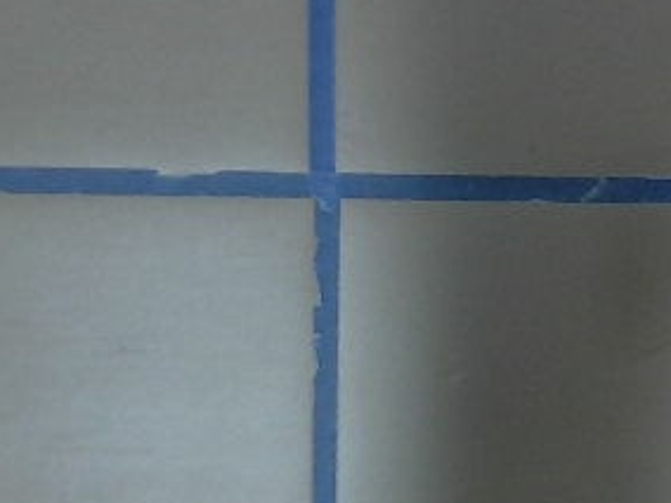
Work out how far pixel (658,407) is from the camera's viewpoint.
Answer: 42.1 cm.
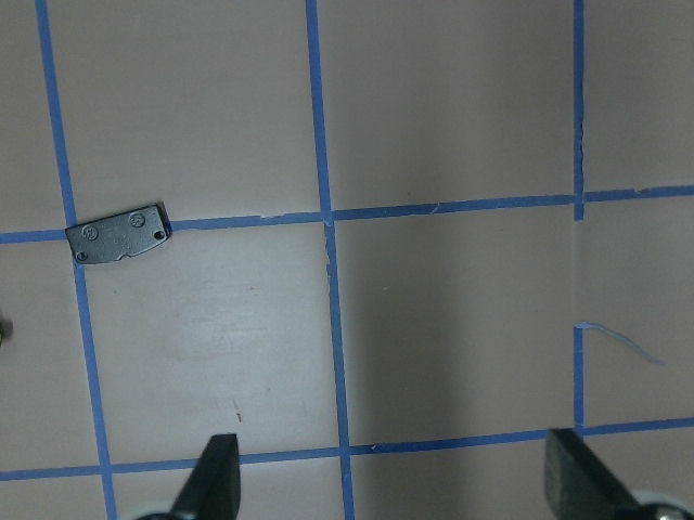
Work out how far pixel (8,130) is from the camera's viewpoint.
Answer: 45.8 cm.
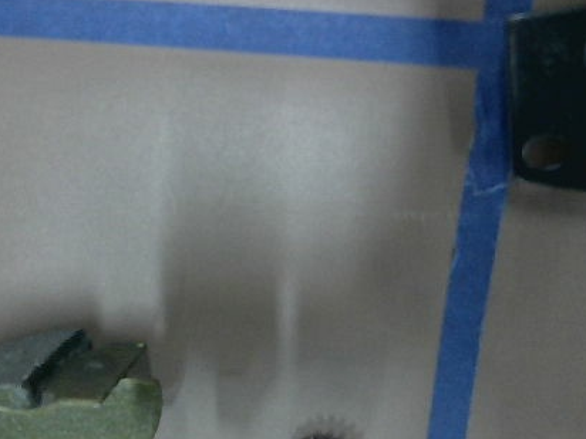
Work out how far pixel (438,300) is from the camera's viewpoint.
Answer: 16.3 cm.
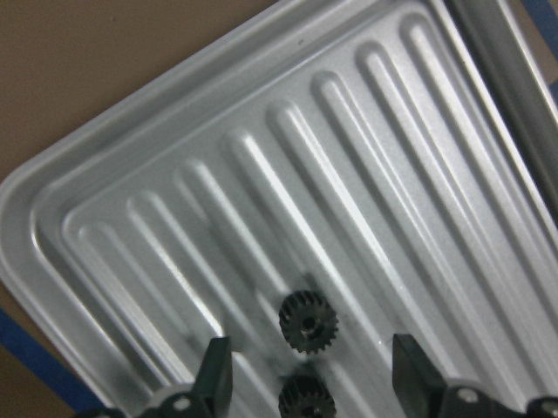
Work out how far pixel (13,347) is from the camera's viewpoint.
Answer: 14.9 cm.
